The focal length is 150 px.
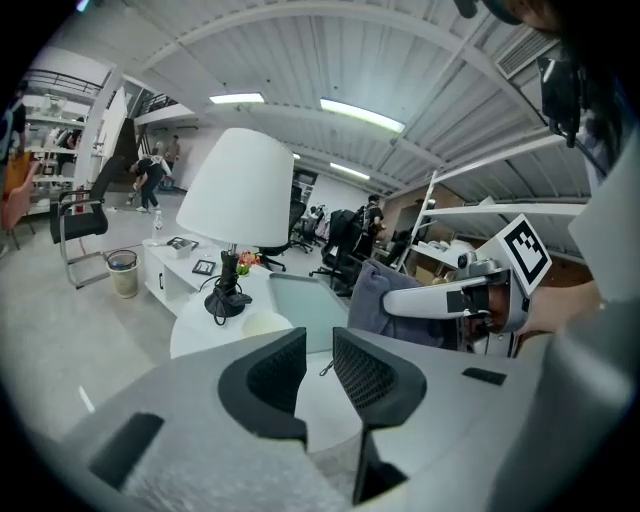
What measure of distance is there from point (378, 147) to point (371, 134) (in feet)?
2.550

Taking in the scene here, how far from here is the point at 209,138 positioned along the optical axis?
319.5 centimetres

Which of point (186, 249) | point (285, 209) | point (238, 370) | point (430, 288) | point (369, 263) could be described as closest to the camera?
point (238, 370)

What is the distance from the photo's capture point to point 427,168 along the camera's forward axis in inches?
101.19

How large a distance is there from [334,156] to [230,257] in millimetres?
4641

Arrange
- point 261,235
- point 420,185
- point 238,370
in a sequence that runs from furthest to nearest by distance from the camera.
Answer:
point 420,185 > point 261,235 > point 238,370

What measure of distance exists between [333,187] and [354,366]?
16.110 feet

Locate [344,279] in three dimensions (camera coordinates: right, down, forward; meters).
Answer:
(0.371, 0.373, 2.217)

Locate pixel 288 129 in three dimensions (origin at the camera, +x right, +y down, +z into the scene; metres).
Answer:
(-0.768, -3.107, 3.088)

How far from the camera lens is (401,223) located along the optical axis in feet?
8.053

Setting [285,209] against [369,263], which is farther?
[285,209]

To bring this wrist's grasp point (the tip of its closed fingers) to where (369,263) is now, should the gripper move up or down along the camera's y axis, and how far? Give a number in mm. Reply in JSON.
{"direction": "up", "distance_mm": 43}

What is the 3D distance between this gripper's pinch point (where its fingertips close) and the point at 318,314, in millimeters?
347

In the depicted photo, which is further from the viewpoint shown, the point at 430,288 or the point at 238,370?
the point at 430,288

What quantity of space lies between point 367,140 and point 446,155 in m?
1.574

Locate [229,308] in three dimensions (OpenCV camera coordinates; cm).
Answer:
(-20.1, 12.1, 30.0)

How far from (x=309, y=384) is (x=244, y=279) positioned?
36.6 cm

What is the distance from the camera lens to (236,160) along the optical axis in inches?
6.90

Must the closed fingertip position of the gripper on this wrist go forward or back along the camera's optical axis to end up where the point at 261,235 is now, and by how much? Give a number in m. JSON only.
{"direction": "forward", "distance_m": 0.102}

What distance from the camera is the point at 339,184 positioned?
443.9cm

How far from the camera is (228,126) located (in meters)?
3.125

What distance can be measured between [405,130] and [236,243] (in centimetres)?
298.2

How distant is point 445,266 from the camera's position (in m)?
1.562

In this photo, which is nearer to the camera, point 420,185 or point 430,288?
point 430,288

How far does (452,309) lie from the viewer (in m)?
0.103

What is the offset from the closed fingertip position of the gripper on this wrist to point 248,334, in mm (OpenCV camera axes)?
(-110, 62, 82)

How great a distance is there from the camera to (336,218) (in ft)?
6.184
